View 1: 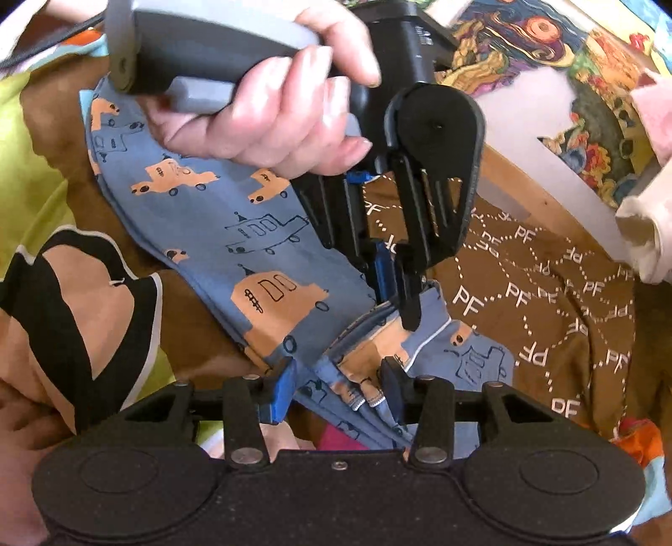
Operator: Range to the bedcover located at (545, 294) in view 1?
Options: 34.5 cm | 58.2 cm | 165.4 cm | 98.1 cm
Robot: 34.5 cm
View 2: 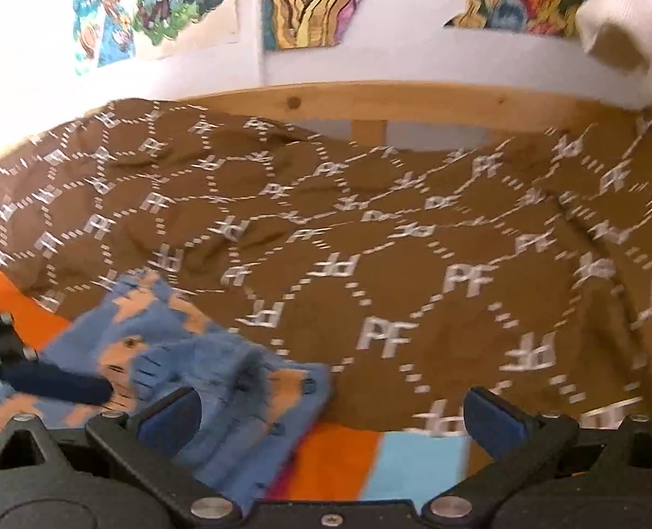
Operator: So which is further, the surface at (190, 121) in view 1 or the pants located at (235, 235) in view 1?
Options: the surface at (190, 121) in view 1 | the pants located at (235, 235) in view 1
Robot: the pants located at (235, 235) in view 1
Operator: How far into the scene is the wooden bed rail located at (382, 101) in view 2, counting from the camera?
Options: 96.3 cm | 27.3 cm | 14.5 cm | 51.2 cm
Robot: 51.2 cm
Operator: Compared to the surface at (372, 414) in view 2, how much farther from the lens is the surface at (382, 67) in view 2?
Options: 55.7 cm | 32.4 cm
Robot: 32.4 cm
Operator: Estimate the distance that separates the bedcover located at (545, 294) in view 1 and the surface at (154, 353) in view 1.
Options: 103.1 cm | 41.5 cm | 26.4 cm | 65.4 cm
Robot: 41.5 cm
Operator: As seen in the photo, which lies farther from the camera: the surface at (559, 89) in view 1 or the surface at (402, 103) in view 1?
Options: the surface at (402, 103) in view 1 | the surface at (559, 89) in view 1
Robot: the surface at (559, 89) in view 1
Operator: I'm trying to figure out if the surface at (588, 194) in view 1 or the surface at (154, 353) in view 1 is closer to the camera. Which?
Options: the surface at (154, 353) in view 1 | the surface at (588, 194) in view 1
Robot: the surface at (154, 353) in view 1
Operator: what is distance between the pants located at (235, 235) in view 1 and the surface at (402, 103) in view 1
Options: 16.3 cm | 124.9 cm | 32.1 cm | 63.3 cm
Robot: 16.3 cm
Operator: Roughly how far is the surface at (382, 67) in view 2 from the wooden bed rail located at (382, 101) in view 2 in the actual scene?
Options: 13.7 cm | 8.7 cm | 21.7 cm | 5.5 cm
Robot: 8.7 cm
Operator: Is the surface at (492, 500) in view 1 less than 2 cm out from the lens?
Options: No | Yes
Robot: No
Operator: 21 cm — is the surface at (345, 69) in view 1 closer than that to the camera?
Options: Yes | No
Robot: Yes
